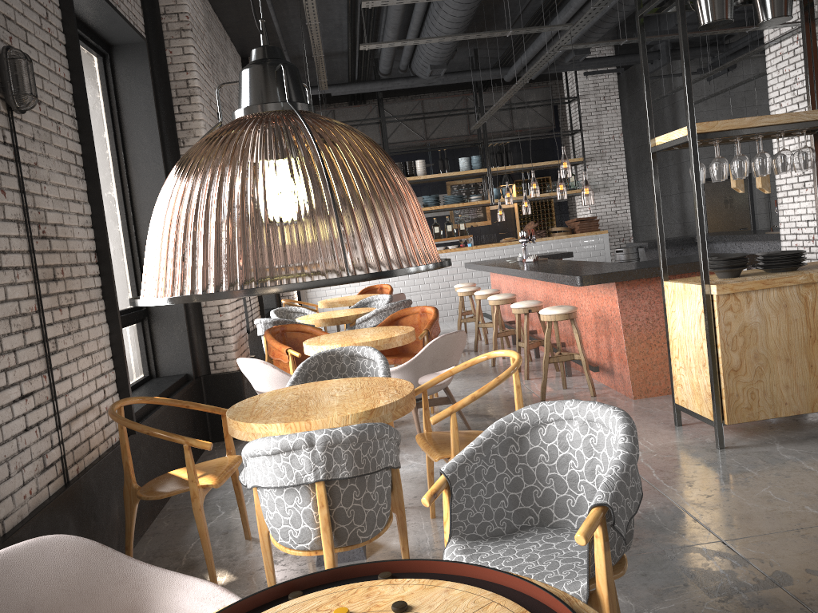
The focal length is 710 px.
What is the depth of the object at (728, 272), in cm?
467.1
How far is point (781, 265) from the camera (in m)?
4.657
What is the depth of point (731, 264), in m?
4.631
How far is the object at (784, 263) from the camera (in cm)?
467.7
